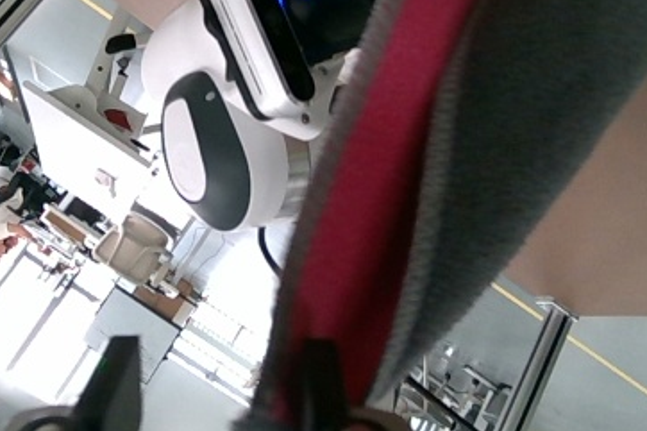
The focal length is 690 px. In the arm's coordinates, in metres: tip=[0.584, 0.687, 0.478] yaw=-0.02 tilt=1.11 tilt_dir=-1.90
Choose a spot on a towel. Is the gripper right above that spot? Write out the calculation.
Towel: at (533, 52)
Going straight down, the gripper lands: above the picture
Error right in the picture ≈ 0.026 m
Error up in the picture ≈ 0.030 m (measured in the arm's xy plane; from this camera angle, the point appears below the landing spot)
Picture right, in the arm's axes = (cos(yaw), sin(yaw)) = (cos(-0.02), sin(-0.02)) = (1.000, -0.020)
Picture up, in the arm's axes = (-sin(yaw), cos(yaw)) = (0.020, 1.000)
Move = error right × picture right + error up × picture up = 0.026 × (1.000, -0.020) + 0.030 × (0.020, 1.000) = (0.027, 0.029) m
Target = tip + move = (0.584, 0.687) + (0.027, 0.029) = (0.611, 0.716) m
Length of the move = √(0.027² + 0.029²) = 0.040 m
Lined up (within 0.02 m)? 0.040 ≥ 0.02, so no
